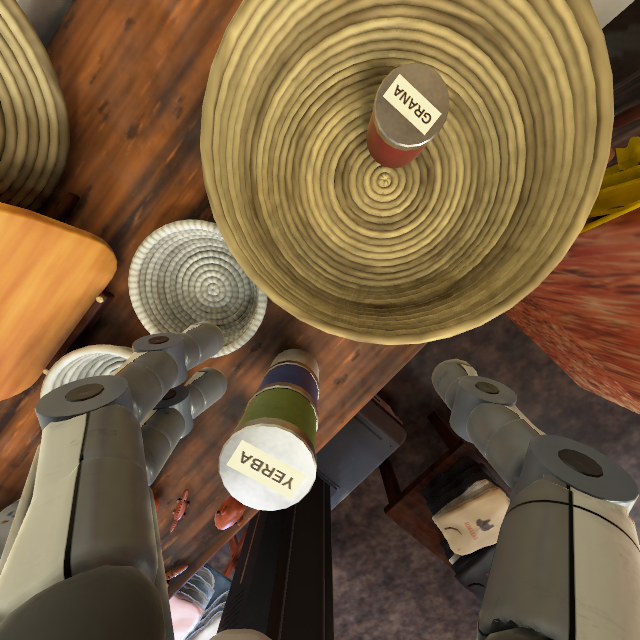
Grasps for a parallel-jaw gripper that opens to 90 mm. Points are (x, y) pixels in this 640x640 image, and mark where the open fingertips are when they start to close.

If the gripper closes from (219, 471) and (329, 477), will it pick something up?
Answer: Yes

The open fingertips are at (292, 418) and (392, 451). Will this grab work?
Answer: No

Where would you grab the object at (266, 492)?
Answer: [[219, 426], [329, 456]]

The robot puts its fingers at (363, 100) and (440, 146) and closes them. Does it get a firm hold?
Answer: Yes

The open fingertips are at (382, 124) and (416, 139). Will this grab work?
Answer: No

